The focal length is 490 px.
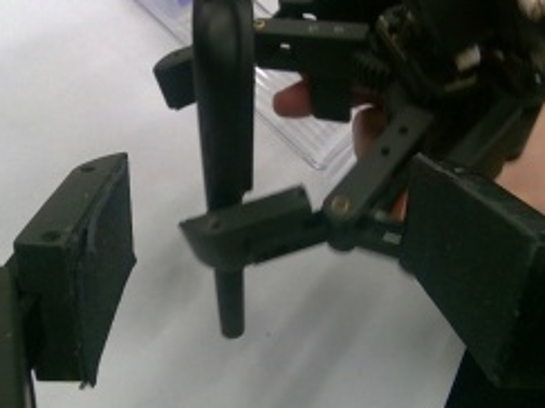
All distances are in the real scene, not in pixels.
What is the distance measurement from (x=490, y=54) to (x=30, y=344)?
15.1 centimetres

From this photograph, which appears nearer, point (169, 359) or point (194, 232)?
point (194, 232)

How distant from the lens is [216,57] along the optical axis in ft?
0.407

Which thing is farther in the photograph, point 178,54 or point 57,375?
point 178,54

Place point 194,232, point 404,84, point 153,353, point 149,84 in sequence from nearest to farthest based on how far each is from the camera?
point 194,232 → point 404,84 → point 153,353 → point 149,84

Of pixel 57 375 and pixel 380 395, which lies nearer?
pixel 57 375

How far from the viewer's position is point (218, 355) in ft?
0.860

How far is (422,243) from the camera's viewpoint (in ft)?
0.348

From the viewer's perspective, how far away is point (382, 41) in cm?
18.3

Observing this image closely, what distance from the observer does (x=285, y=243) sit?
0.495 feet

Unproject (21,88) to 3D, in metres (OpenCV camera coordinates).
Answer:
(-0.154, -0.071, 0.280)

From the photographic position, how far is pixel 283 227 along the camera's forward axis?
147 millimetres

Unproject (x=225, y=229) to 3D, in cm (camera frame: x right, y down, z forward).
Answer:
(-1.4, 0.8, 14.4)

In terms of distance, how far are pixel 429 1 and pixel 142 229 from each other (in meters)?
0.190

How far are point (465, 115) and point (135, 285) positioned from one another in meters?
0.180

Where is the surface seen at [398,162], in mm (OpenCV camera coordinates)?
(38, -13, 155)

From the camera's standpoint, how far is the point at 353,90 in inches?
7.95

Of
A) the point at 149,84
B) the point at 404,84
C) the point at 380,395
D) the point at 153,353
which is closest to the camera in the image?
the point at 404,84

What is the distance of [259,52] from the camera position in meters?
0.203

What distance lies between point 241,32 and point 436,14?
0.067 m

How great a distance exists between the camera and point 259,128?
13.98 inches

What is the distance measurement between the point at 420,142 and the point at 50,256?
12.5 cm

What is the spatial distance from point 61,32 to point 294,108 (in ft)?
0.654
